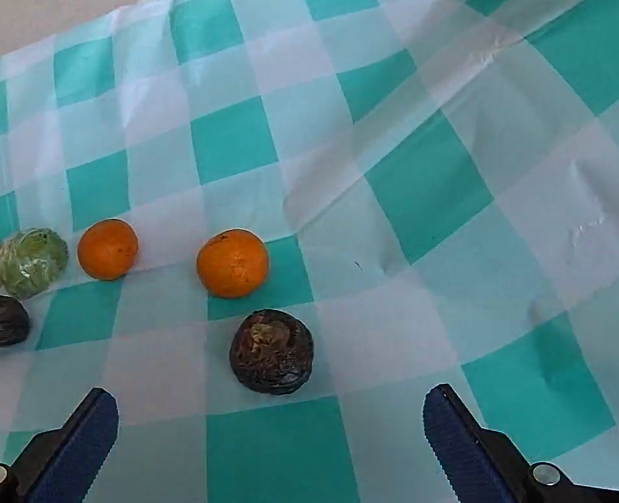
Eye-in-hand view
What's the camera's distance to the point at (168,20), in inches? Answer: Approximately 11.2 inches.
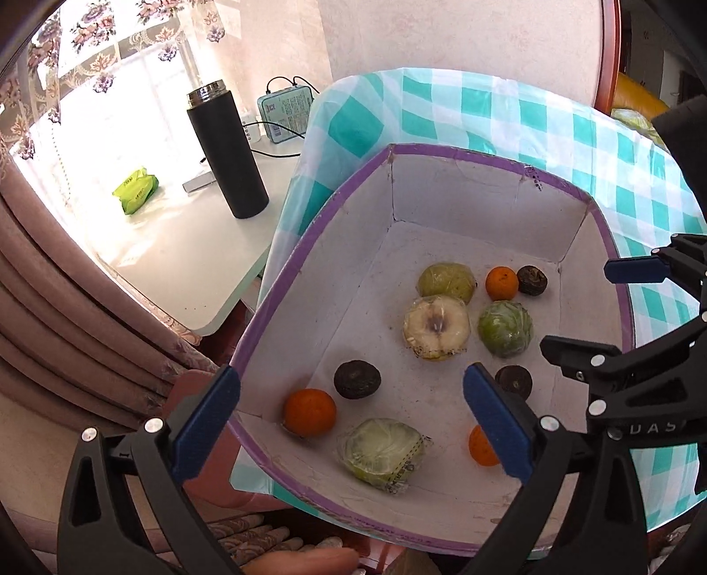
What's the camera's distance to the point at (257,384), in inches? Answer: Approximately 6.9 inches.
